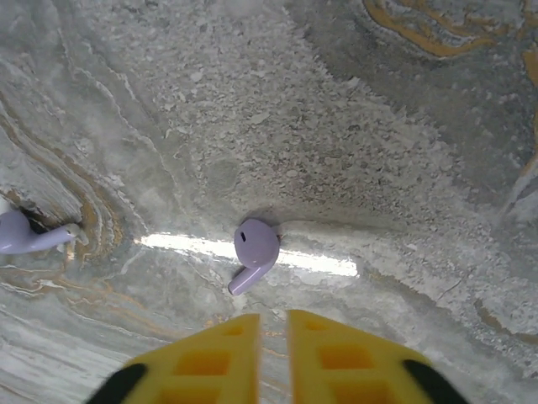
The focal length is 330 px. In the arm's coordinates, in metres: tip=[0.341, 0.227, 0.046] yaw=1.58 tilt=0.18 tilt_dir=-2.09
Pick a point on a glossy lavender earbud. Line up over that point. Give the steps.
Glossy lavender earbud: pixel (254, 253)
Where the gripper would land: (286, 268)
Error right in the image ≈ -0.010 m
Error up in the image ≈ 0.011 m
Image right, in the arm's axes = (cos(yaw), sin(yaw)) = (cos(1.58), sin(1.58)) = (-0.009, 1.000)
Image up, in the arm's axes = (-sin(yaw), cos(yaw)) = (-1.000, -0.009)
Move = error right × image right + error up × image up = -0.010 × (-0.009, 1.000) + 0.011 × (-1.000, -0.009) = (-0.011, -0.010) m
New position = tip + move = (0.341, 0.227) + (-0.011, -0.010) = (0.330, 0.217) m
Distance to move = √((-0.011)² + (-0.010)²) = 0.015 m
Already lined up (within 0.02 m)? 0.015 < 0.02, so yes
